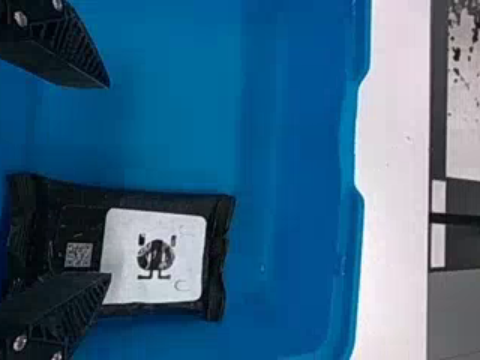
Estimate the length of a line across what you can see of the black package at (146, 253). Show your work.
Actual span ≈ 13.1 cm
Opposite edges: (9, 238), (223, 262)
Apparent span = √((223 - 9)² + (262 - 238)²) = 215 px
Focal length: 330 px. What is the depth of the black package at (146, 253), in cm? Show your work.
Depth = focal length × actual span / apparent span = 330 × 13.1 / 215 = 20.1 cm
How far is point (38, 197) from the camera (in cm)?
18.6
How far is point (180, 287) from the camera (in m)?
0.21
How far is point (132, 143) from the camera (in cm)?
22.9
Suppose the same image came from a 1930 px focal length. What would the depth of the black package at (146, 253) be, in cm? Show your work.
Depth = focal length × actual span / apparent span = 1930 × 13.1 / 215 = 117.6 cm
